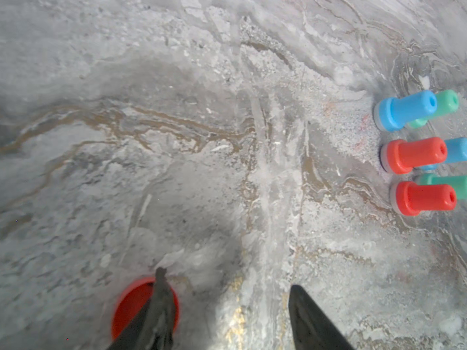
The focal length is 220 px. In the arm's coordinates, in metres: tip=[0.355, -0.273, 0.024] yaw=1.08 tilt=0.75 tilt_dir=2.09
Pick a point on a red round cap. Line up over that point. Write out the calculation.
Red round cap: at (130, 306)
Where the gripper would land: (219, 288)
Error right in the image ~ -0.039 m
Error up in the image ~ -0.002 m
Image right, in the arm's axes = (cos(yaw), sin(yaw)) = (cos(1.08), sin(1.08)) = (0.471, 0.882)
Image up, in the arm's axes = (-sin(yaw), cos(yaw)) = (-0.882, 0.471)
Move = error right * image right + error up * image up = -0.039 * (0.471, 0.882) + (-0.002) * (-0.882, 0.471) = (-0.017, -0.035) m
Target = tip + move = (0.355, -0.273) + (-0.017, -0.035) = (0.338, -0.308) m
Length of the move = sqrt((-0.017)**2 + (-0.035)**2) = 0.039 m
Lined up before moving (within 0.02 m)? 0.039 >= 0.02, so no
